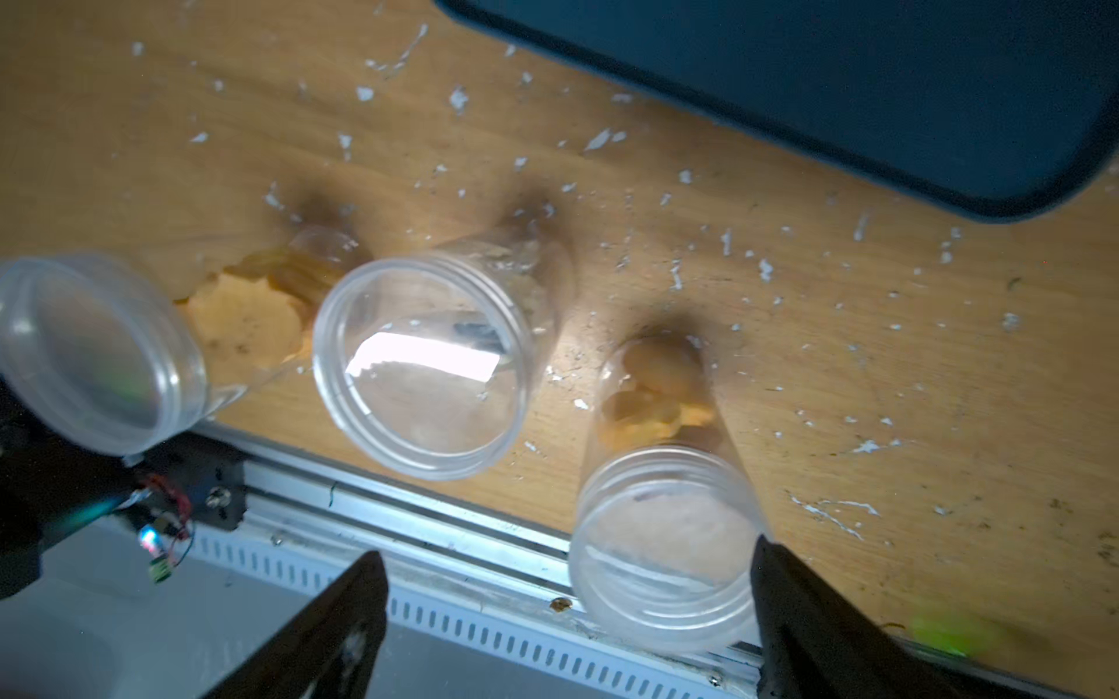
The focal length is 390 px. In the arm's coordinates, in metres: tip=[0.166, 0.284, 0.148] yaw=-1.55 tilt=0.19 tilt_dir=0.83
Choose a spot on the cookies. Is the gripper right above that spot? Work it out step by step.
Cookies: pixel (651, 392)
Where the gripper would land: (603, 356)
Offset right in the image ~ 0.024 m
Offset up in the image ~ 0.006 m (measured parallel to the ground, though from here the point appears below the landing spot)
Image right, in the arm's axes = (cos(yaw), sin(yaw)) = (cos(-1.55), sin(-1.55)) = (0.021, -1.000)
Image up, in the arm's axes = (-sin(yaw), cos(yaw)) = (1.000, 0.021)
Move = offset right * image right + offset up * image up = 0.024 * (0.021, -1.000) + 0.006 * (1.000, 0.021) = (0.007, -0.024) m
New position = tip + move = (0.166, 0.284) + (0.007, -0.024) = (0.173, 0.260) m
Distance to move = sqrt(0.007**2 + (-0.024)**2) = 0.025 m
Lined up (within 0.02 m)? 0.025 >= 0.02, so no
